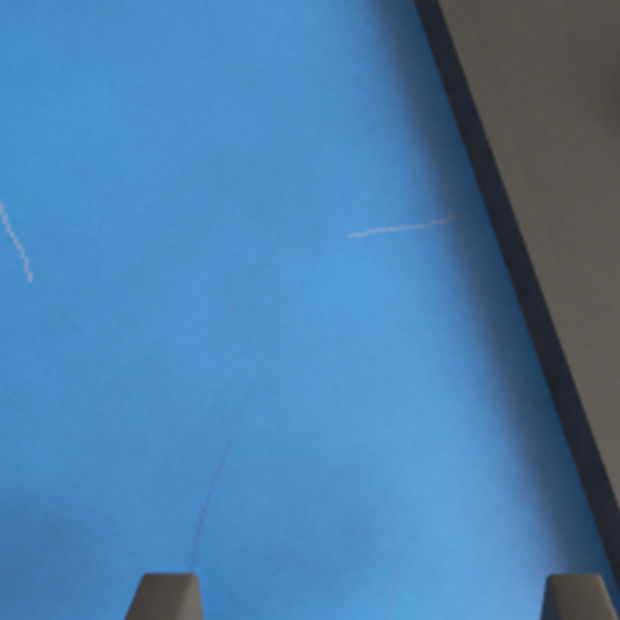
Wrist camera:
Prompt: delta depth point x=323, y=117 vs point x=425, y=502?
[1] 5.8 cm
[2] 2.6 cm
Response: [2] 2.6 cm

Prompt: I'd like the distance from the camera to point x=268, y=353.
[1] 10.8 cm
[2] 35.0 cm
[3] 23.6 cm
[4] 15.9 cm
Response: [4] 15.9 cm

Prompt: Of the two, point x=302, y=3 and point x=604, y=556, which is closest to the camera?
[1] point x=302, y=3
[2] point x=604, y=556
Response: [2] point x=604, y=556

